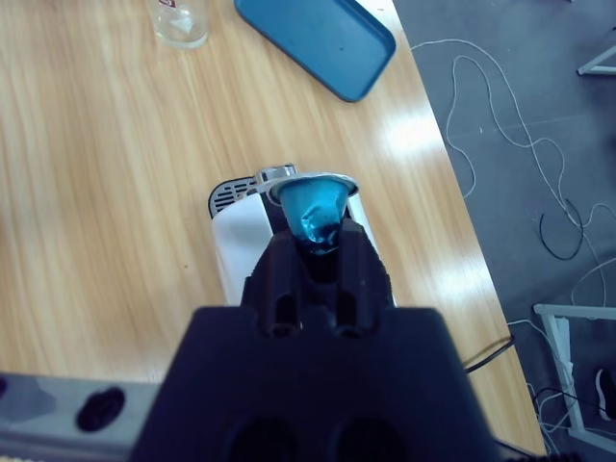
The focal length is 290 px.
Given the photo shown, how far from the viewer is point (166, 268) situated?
32.7 centimetres

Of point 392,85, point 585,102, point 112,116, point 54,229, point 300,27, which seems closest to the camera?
point 54,229

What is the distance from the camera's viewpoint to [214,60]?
383mm

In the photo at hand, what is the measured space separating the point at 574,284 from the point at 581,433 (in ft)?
2.693

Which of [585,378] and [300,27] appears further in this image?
[585,378]

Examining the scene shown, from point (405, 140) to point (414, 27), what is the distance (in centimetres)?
158.2

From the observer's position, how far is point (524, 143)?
1.748m

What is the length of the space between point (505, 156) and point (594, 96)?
1311 millimetres

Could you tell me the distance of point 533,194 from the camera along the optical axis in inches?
67.26

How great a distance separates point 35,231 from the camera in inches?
11.46

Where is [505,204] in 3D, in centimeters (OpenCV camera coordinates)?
(107.7, -22.4, 161.6)

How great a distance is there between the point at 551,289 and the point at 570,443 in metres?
0.850

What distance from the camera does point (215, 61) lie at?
383 millimetres

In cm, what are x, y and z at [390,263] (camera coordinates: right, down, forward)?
(11.1, 2.9, 42.5)

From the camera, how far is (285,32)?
42.3 centimetres

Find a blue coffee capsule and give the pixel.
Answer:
(315,214)

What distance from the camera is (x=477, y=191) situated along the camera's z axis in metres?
1.563

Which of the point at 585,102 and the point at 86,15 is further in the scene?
the point at 585,102
